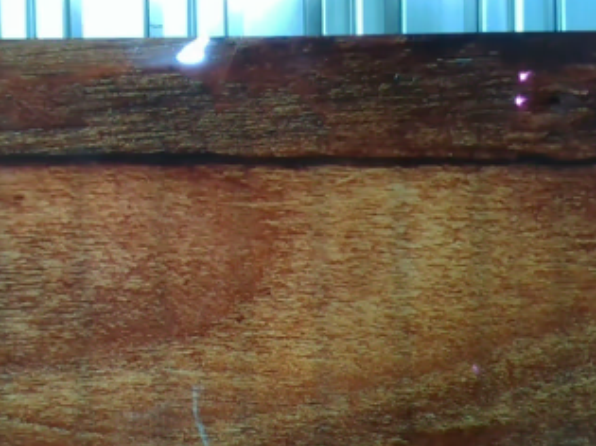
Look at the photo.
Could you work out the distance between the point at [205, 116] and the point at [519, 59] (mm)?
161 mm.
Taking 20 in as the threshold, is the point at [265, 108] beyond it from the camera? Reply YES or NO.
NO.
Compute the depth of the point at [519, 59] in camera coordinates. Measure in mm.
443 mm.
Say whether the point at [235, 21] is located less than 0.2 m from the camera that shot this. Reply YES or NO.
NO.
